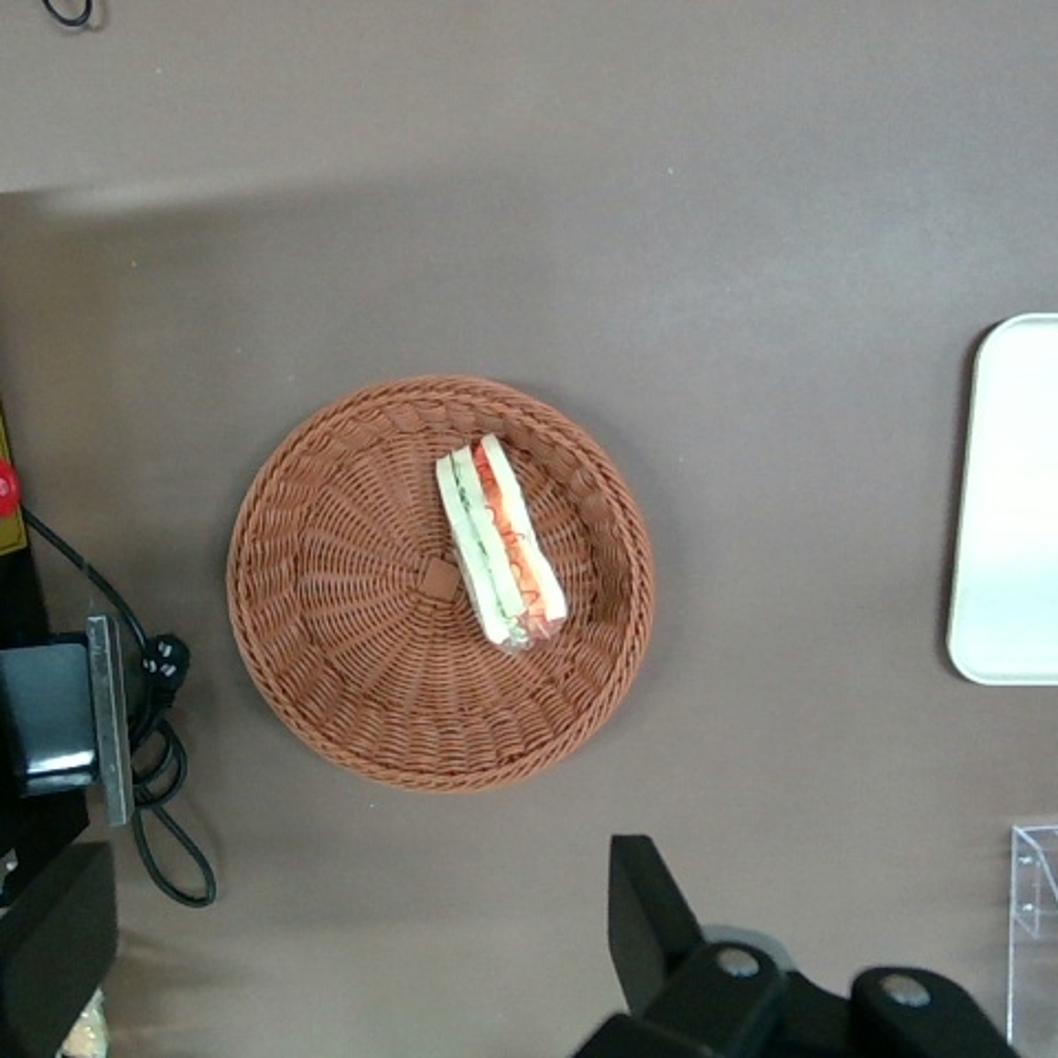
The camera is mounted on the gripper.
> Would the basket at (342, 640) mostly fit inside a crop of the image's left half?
yes
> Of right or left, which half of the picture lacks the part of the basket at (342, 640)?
right
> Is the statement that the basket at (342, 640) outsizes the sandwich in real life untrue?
no
